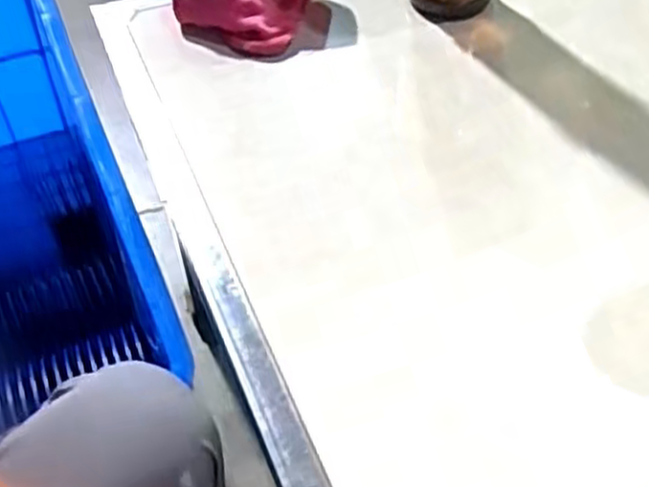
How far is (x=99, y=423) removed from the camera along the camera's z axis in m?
0.425

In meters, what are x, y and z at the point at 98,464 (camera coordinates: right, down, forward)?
(-0.120, 0.117, 0.412)

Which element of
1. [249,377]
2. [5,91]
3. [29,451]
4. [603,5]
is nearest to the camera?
[29,451]

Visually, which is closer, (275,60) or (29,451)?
(29,451)

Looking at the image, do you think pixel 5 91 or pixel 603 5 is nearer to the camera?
pixel 603 5

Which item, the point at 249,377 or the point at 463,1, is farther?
the point at 463,1

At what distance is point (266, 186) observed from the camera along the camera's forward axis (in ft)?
1.917

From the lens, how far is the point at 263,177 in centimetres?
58.8

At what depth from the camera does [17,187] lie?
110.4cm

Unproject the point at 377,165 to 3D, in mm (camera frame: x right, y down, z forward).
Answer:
(40, -59, 577)

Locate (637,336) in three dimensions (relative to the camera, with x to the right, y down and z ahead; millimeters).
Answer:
(198, 59, 489)

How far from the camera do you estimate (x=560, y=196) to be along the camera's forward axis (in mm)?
571

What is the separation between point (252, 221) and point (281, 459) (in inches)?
7.63

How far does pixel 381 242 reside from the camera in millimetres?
529

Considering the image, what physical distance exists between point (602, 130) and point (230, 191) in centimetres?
30.7

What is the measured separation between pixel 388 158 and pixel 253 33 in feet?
0.626

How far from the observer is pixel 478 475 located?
46.6 cm

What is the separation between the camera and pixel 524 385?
476 millimetres

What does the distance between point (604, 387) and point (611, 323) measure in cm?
4.2

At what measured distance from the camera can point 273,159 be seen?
0.597 metres

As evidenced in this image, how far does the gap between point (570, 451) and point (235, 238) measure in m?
0.268

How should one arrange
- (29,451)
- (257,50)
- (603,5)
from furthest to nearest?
(603,5)
(257,50)
(29,451)

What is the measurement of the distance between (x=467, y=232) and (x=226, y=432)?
21.65 inches
